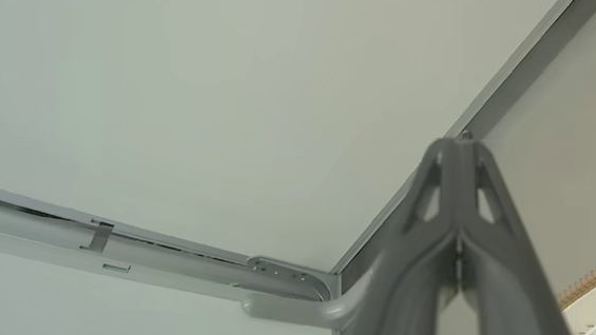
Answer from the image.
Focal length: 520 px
depth of the spot at (166,250) 40 inches
Is the gap between the camera and the spot at (179,58) smaller than 46 inches? yes
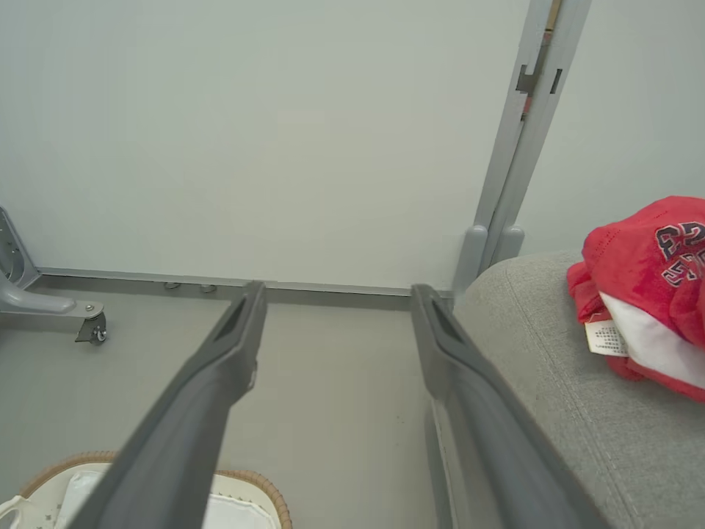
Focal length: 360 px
depth of the spot at (488,375) 3 inches
Is the gap between the camera and the spot at (308,497) smaller than 10 inches? no
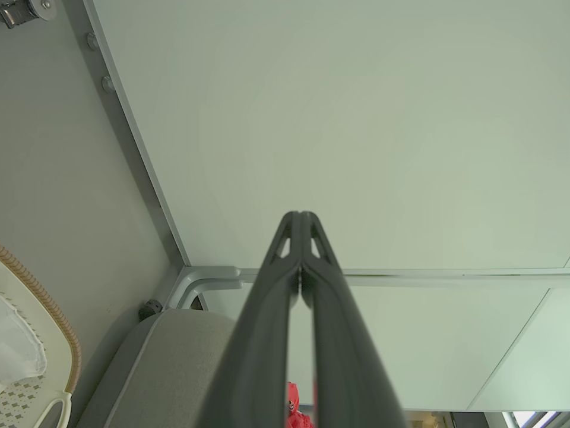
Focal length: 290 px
depth of the spot at (338,203) 31 inches
Is the gap between the camera and the spot at (56,98) smaller than 58 inches? yes
